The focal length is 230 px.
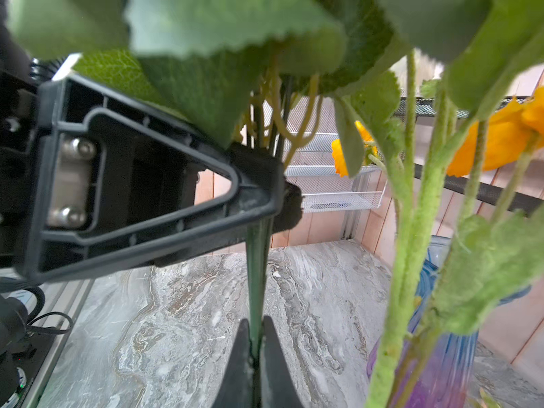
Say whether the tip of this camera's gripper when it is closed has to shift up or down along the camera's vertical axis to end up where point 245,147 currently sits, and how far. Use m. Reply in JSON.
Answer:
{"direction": "up", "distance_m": 0.064}

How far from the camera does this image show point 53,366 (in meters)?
0.309

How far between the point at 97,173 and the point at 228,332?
394mm

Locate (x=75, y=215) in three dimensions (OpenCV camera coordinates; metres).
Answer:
(-0.064, 0.003, 0.069)

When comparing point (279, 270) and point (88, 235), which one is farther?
point (279, 270)

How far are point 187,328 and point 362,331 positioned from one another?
0.321 metres

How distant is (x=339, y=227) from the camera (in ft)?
2.605

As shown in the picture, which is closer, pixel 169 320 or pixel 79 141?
pixel 79 141

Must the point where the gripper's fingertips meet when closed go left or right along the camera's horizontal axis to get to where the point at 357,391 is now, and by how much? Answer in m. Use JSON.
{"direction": "right", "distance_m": 0.132}

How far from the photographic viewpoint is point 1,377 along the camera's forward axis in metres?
0.240

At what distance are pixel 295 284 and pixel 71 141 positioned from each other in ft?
1.692

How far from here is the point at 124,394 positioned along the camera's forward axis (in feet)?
0.968

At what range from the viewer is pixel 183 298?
45.3cm

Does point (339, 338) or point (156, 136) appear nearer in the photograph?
point (156, 136)

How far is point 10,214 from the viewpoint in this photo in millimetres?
67

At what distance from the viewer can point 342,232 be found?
2.637 ft

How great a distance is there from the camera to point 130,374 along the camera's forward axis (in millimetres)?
318

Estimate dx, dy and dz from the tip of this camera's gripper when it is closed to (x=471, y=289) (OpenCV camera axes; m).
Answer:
(0.085, -0.018, 0.000)

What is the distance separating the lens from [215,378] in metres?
0.331

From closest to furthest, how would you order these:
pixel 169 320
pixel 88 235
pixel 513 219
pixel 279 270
pixel 88 235 < pixel 513 219 < pixel 169 320 < pixel 279 270

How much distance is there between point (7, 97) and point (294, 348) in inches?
17.09

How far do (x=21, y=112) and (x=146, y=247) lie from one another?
0.064 metres

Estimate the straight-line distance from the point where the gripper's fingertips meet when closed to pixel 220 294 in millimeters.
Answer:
413

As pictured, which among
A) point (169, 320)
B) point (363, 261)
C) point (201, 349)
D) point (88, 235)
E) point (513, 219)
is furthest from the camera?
point (363, 261)

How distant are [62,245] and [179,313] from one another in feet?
1.356

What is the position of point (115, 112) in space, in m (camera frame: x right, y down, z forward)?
(-0.050, -0.027, 0.068)

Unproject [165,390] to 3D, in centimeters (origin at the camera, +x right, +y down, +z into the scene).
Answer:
(-14.8, 24.1, 30.7)
